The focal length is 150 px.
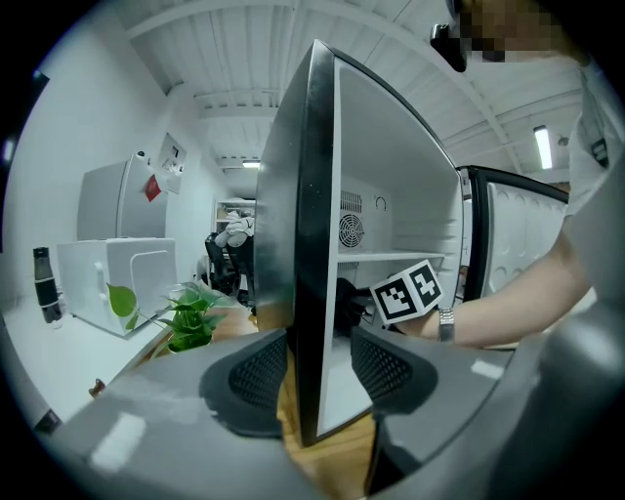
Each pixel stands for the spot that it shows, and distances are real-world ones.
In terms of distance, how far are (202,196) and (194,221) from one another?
1.784ft

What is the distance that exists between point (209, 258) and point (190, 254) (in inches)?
14.43

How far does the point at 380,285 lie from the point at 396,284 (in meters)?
0.026

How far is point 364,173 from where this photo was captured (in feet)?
1.050

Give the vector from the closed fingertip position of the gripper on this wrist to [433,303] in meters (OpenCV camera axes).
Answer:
(0.148, 0.014, 0.056)

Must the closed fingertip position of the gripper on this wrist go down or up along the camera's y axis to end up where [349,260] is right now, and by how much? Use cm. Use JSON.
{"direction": "up", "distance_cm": 4.7}

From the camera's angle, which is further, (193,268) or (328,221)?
(193,268)

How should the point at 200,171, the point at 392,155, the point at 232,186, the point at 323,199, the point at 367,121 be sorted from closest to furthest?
the point at 323,199
the point at 367,121
the point at 392,155
the point at 200,171
the point at 232,186

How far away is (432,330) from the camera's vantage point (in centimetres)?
16.3

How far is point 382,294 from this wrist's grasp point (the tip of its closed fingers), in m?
0.127

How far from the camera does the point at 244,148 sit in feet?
8.379

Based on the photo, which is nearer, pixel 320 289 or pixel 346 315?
pixel 320 289

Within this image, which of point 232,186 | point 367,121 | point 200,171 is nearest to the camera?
point 367,121

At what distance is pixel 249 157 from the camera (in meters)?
2.926

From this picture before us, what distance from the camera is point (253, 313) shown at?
50.2 cm

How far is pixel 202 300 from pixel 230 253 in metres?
1.371

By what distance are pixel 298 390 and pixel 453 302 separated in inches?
15.64

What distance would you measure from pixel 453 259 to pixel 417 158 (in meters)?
0.245

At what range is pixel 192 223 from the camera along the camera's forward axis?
1.958 metres

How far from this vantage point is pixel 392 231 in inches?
17.09

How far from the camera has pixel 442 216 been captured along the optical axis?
0.299m

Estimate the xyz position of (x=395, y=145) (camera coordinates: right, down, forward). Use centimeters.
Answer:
(13.1, -18.6, 20.1)

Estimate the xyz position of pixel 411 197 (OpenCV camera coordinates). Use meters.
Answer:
(0.267, -0.162, 0.370)

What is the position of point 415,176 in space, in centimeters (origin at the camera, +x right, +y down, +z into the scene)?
(23.7, -19.1, 29.9)

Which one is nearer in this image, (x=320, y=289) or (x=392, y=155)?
(x=320, y=289)

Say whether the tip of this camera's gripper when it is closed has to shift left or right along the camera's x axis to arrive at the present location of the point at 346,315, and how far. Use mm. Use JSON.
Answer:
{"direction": "right", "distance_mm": 51}

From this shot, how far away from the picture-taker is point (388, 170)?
29.5 cm
